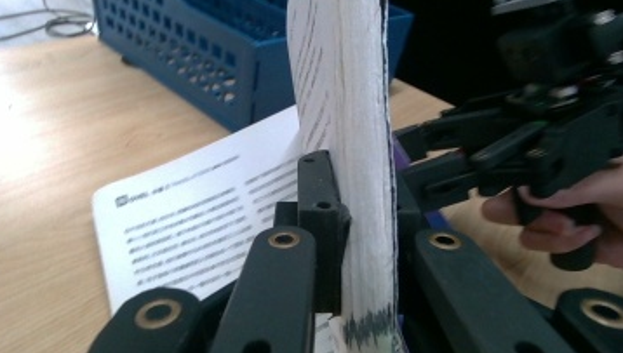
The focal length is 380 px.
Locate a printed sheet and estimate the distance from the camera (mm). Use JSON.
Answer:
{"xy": [185, 216], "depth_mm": 235}

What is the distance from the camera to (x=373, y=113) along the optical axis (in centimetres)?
7.6

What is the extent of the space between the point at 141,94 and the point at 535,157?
0.34m

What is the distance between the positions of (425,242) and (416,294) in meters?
0.01

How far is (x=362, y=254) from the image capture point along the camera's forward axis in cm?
7.9

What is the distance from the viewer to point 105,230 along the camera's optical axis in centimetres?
23.1

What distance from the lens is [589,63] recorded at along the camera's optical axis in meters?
0.19

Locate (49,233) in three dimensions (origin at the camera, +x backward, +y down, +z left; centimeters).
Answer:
(-22.7, 3.5, 15.7)

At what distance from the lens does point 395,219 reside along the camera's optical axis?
0.250 feet

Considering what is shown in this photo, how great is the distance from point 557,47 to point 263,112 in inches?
8.56

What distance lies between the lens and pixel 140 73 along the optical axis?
39.9cm

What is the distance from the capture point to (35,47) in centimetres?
40.2

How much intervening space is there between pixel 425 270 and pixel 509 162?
0.431 ft

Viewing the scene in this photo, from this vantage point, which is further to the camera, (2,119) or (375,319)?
(2,119)

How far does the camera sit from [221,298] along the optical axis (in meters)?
0.07

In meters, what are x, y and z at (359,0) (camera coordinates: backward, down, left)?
(-0.073, -0.034, -0.009)

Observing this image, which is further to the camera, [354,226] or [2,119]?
[2,119]
